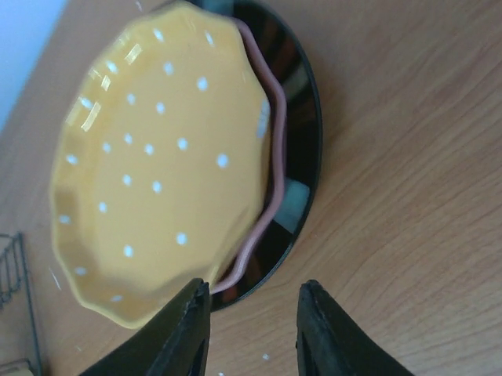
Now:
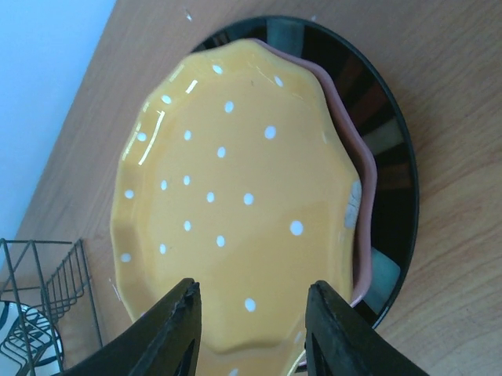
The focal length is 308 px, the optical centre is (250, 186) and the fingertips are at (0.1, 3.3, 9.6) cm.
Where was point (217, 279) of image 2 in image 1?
[152, 222]
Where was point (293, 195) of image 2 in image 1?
[220, 132]
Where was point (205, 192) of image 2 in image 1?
[144, 146]
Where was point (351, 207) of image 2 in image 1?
[260, 122]
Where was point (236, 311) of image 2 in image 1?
[168, 248]
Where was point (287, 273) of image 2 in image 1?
[214, 201]
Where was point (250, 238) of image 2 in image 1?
[183, 177]
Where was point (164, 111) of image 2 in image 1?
[110, 79]
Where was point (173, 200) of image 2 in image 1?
[114, 159]
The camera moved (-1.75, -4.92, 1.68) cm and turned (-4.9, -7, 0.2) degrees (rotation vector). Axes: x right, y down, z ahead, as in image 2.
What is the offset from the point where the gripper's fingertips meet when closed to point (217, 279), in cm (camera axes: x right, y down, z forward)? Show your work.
Same point in image 1: (152, 222)
Lens distortion: small
With the camera's turn undone = (152, 222) rotated by (4.9, 7, -0.2) degrees = (193, 195)
Parallax in y = 195 - 279 = -84 px
Pixels from centre = 195 - 186 = 9 px
Depth = (focal length * move down - pixels from centre * move ahead) / parallax = (308 * (-4.92) - 9 * 1.68) / (-84) = (-1515.36 - 15.12) / (-84) = -1530.48 / (-84) = 18.2 cm
Right of the camera = (x - centre x) * depth / focal length = (217 - 250) * 18.2 / 308 = -2.0 cm
Down from the camera = (y - centre y) * depth / focal length = (279 - 186) * 18.2 / 308 = 5.5 cm
Offset = (right, down, depth) - fingertips = (-2.0, 5.5, 18.2) - (0.1, 3.3, 9.6) = (-2.1, 2.2, 8.6) cm
If I closed now, would that point be between the fingertips? no
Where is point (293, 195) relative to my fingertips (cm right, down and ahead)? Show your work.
Same point in image 1: (220, 132)
Lens distortion: small
With the camera's turn undone = (220, 132) rotated by (4.9, 7, -0.2) degrees = (257, 105)
Parallax in y = 105 - 195 = -90 px
Pixels from centre = 105 - 186 = -81 px
Depth = (focal length * move down - pixels from centre * move ahead) / parallax = (308 * (-4.92) - (-81) * 1.68) / (-90) = (-1515.36 - (-136.08)) / (-90) = -1379.28 / (-90) = 15.3 cm
Right of the camera = (x - centre x) * depth / focal length = (293 - 250) * 15.3 / 308 = 2.1 cm
Down from the camera = (y - centre y) * depth / focal length = (195 - 186) * 15.3 / 308 = 0.4 cm
Offset = (right, down, depth) - fingertips = (2.1, 0.4, 15.3) - (0.1, 3.3, 9.6) = (2.0, -2.9, 5.7) cm
If I closed now, would that point be between the fingertips? no
